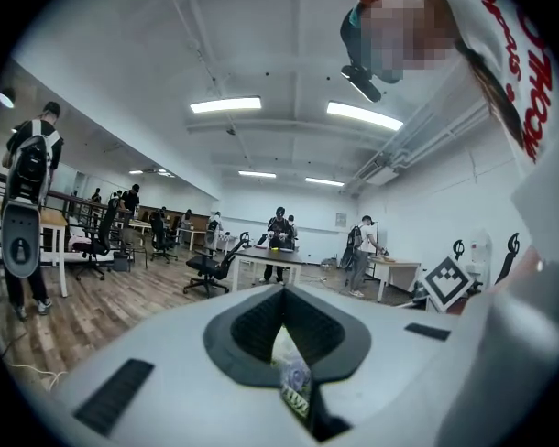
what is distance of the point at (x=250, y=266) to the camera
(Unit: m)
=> ~3.862 metres
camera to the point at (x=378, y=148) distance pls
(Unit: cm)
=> ~254.4 centimetres
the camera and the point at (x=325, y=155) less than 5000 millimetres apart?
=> Yes
